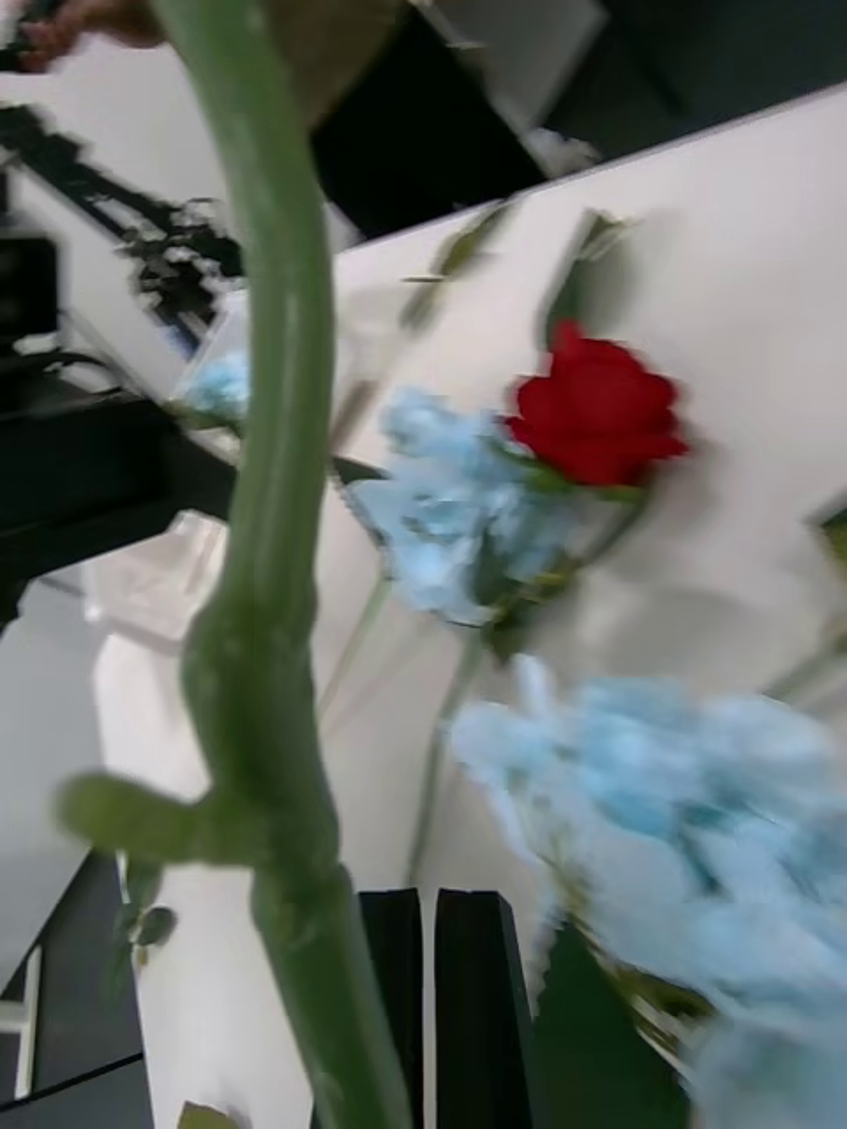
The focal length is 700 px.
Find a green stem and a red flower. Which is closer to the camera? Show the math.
Green stem: pixel (475, 648), depth ~ 39.5 cm
Red flower: pixel (592, 413), depth ~ 32.2 cm
Compare the depths: 32.2 < 39.5
Closer: red flower
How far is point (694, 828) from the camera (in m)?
0.20
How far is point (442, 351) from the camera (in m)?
0.60
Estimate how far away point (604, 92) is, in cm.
221.9
